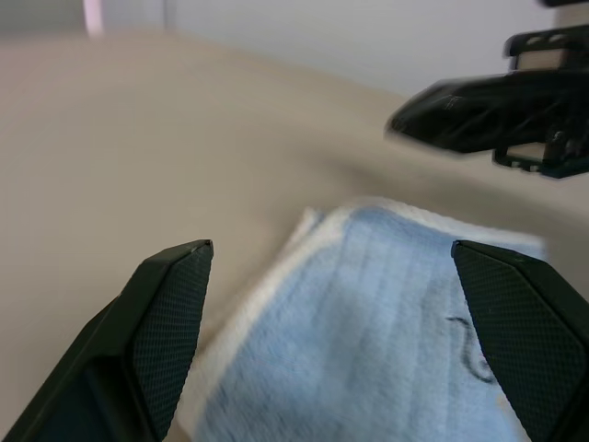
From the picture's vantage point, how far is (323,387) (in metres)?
0.142

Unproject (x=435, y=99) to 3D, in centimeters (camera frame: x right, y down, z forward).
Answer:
(6.0, -5.3, 15.3)

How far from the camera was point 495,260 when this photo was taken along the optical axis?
0.083 metres

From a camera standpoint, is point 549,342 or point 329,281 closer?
point 549,342

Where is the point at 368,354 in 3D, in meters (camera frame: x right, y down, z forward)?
(0.032, 0.058, 0.158)

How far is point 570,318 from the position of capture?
0.203 feet

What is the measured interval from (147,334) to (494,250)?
0.081 metres

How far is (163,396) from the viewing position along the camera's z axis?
0.225 feet

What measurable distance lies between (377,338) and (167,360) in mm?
117

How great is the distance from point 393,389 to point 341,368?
2.2 cm

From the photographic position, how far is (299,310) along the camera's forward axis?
173 millimetres

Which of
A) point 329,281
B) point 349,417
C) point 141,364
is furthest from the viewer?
point 329,281

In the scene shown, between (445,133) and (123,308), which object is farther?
(445,133)

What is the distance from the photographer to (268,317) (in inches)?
6.59

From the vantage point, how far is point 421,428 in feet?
0.442

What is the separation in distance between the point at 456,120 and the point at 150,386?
0.147m

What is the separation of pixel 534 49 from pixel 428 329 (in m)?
0.137

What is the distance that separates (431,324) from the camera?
0.581 feet

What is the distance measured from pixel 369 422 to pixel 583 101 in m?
0.151

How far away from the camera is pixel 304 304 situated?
17.7cm

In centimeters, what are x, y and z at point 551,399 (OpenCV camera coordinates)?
(4.7, 3.2, 6.5)

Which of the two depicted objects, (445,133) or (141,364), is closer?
(141,364)

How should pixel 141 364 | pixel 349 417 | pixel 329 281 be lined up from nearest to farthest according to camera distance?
1. pixel 141 364
2. pixel 349 417
3. pixel 329 281
